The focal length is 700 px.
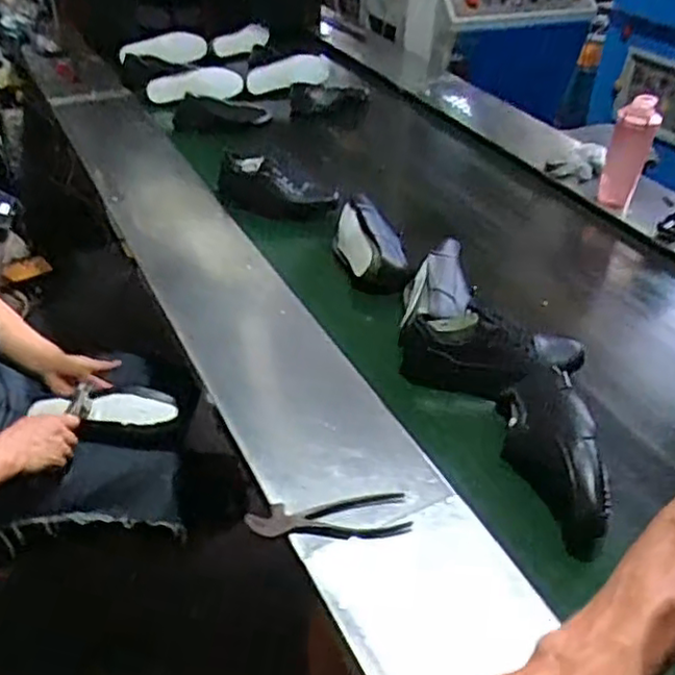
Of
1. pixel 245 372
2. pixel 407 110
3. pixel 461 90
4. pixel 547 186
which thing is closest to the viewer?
pixel 245 372

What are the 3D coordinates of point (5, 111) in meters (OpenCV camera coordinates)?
(-1.095, -0.744, 2.306)

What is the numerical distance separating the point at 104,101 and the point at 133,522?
123.5cm

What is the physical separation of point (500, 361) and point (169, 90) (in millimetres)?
1381

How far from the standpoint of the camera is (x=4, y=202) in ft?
3.153

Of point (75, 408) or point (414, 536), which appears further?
point (75, 408)

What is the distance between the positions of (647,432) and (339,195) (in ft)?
2.511

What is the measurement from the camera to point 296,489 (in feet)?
2.966

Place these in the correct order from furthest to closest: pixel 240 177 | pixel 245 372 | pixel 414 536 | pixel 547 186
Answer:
1. pixel 547 186
2. pixel 240 177
3. pixel 245 372
4. pixel 414 536

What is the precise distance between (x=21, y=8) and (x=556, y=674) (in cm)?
254.7

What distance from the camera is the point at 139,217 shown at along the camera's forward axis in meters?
1.754

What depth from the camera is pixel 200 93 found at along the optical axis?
78.88 inches

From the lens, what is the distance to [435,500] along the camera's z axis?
89.3cm

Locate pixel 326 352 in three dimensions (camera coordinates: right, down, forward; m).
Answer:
(-0.018, 0.025, 1.135)

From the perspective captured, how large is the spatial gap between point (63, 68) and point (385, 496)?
6.445 feet

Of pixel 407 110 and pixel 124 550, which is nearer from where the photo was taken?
pixel 124 550

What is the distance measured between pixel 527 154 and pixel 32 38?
5.164 ft

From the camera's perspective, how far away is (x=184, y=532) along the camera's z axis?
1165mm

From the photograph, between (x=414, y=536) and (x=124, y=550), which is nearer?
(x=414, y=536)

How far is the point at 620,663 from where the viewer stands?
1.197ft

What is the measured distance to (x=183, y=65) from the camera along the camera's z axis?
89.94 inches

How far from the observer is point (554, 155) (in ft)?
6.021

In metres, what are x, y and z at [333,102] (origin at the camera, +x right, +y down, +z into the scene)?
(-0.011, -0.695, 2.067)
